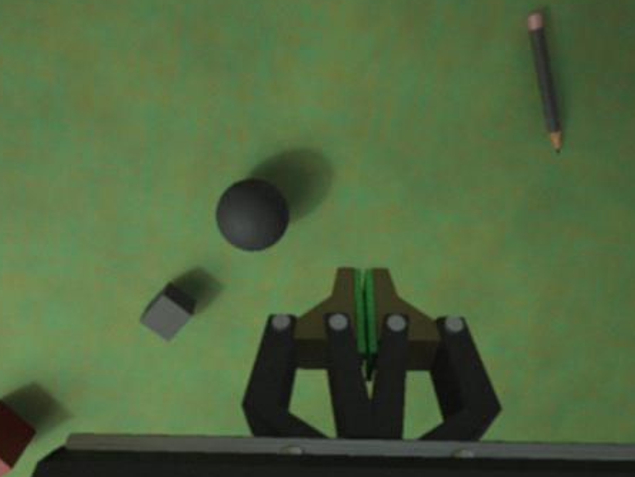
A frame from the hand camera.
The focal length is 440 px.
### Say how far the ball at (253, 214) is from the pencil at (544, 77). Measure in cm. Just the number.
20.4

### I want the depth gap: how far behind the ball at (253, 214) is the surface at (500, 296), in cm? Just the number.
8.8

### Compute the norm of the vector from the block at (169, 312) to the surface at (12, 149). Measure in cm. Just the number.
12.6

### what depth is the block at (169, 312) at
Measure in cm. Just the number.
26.6

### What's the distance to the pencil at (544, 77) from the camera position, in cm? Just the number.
27.7

